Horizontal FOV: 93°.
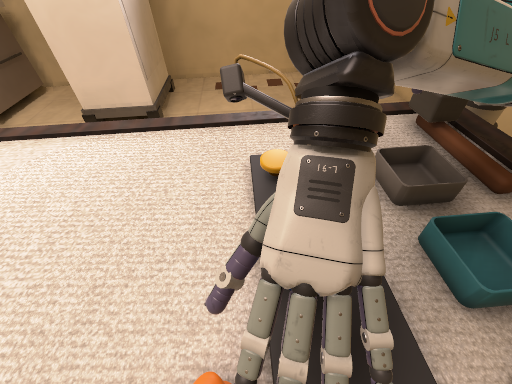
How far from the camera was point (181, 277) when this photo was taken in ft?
0.919

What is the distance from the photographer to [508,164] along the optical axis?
1.314ft

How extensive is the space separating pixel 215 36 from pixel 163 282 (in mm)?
2887

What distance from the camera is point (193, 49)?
8.634ft

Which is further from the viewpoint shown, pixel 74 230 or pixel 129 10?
pixel 129 10

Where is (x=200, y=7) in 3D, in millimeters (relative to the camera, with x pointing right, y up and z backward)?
(-541, 1798, -2389)

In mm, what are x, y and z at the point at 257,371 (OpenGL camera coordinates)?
(1, -108, -147)

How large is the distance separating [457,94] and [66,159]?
0.593 metres

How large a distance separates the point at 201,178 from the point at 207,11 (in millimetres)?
2697

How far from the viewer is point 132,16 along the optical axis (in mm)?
1718

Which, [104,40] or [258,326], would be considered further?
[104,40]

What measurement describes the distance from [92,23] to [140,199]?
6.195ft

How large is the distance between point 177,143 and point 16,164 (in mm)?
290

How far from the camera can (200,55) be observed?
2.677m

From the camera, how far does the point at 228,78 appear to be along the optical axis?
19.9 cm

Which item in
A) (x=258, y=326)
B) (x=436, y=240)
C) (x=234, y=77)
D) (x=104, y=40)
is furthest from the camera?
(x=104, y=40)

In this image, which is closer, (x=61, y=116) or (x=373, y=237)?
(x=373, y=237)

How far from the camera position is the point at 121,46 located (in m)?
1.707

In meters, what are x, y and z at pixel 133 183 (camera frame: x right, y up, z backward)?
(-0.200, 0.014, -0.401)

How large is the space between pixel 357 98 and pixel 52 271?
36.7 centimetres

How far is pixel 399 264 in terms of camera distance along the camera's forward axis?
0.930 ft

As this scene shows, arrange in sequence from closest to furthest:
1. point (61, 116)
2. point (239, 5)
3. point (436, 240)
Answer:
point (436, 240) → point (61, 116) → point (239, 5)

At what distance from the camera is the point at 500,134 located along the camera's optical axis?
1.488 feet
